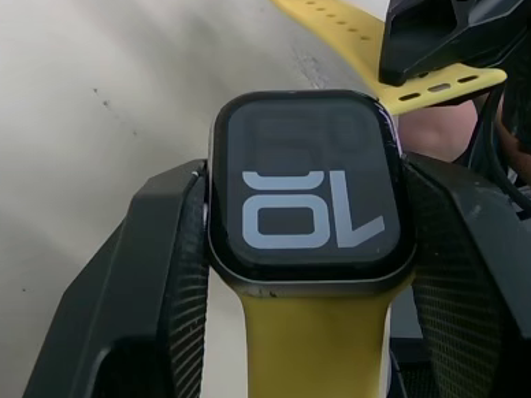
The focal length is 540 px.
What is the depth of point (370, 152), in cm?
9.7
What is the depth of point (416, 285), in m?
0.090
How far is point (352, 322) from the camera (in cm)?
8.7
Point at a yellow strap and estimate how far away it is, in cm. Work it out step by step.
Position in the image: (314, 348)
Edges: (250, 375), (380, 369)
Apparent size = sqrt((380 - 250)^2 + (375 - 369)^2) = 130 px
Actual size ≈ 2.2 cm
Depth = focal length * actual size / apparent size = 540 * 2.2 / 130 = 9.1 cm
